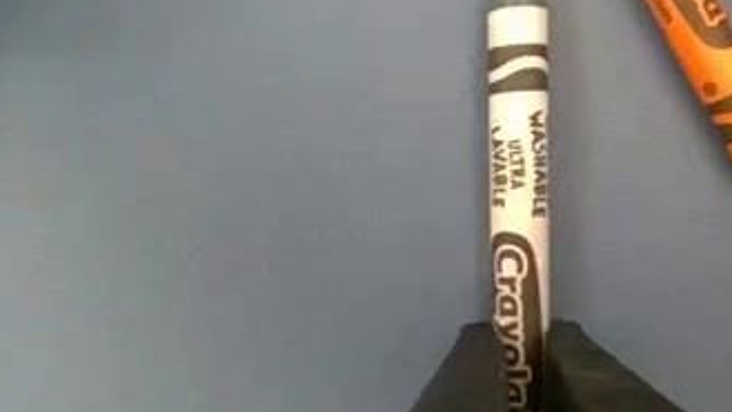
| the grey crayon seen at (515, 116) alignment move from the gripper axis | 0.002 m left, 0.038 m up |
